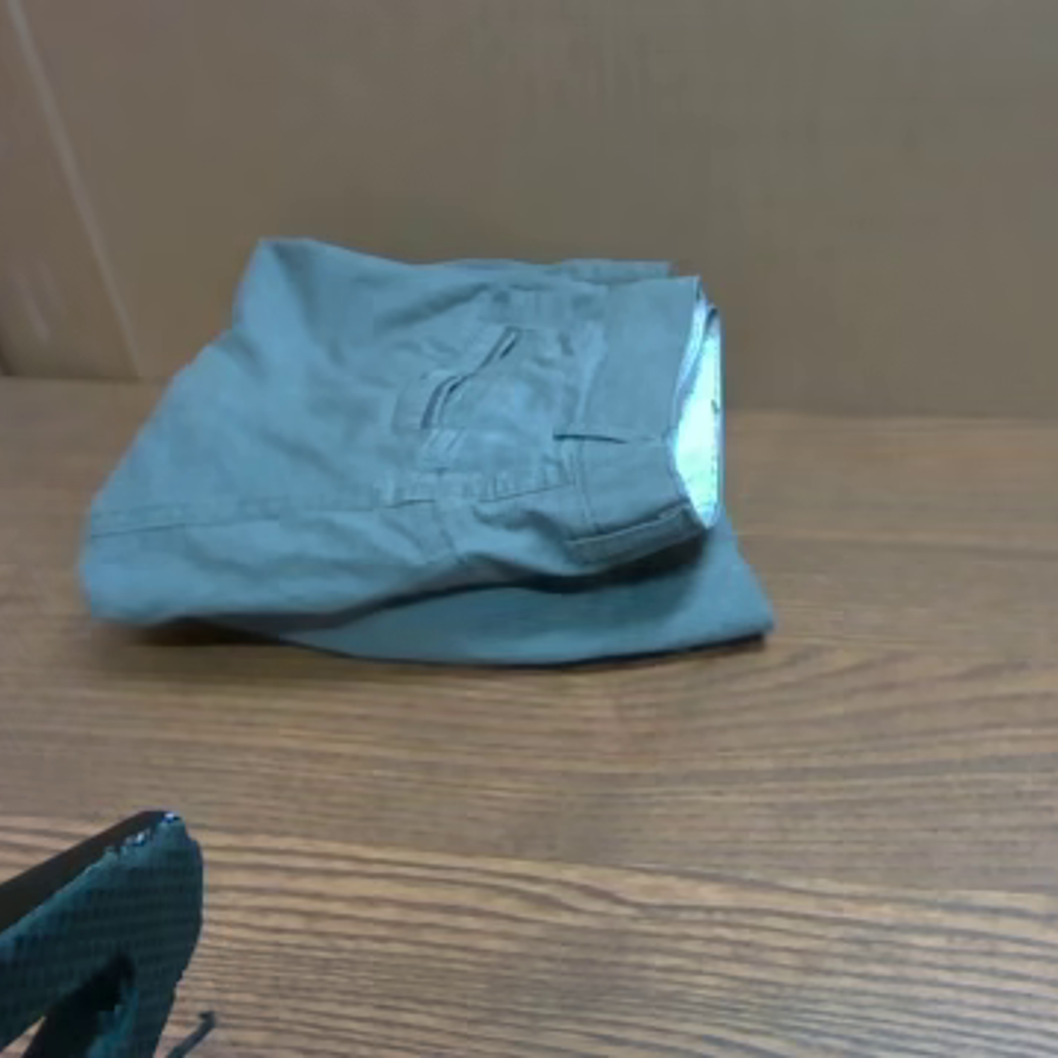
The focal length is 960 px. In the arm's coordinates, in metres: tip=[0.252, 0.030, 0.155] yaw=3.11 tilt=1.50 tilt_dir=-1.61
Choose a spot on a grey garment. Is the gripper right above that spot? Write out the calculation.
Grey garment: pixel (398, 459)
Spot straight below the gripper: below the picture
Gap right in the picture ≈ -0.103 m
Gap up in the picture ≈ 0.281 m
Picture right, in the arm's axes = (cos(yaw), sin(yaw)) = (cos(3.11), sin(3.11)) = (-1.000, 0.032)
Picture up, in the arm's axes = (-sin(yaw), cos(yaw)) = (-0.032, -1.000)
Move = gap right · picture right + gap up · picture up = -0.103 · (-1.000, 0.032) + 0.281 · (-0.032, -1.000) = (0.094, -0.284) m
New position = tip + move = (0.252, 0.030) + (0.094, -0.284) = (0.346, -0.254) m
Length of the move = √(0.094² + (-0.284)²) = 0.299 m
Lined up (within 0.02 m)? 0.299 ≥ 0.02, so no
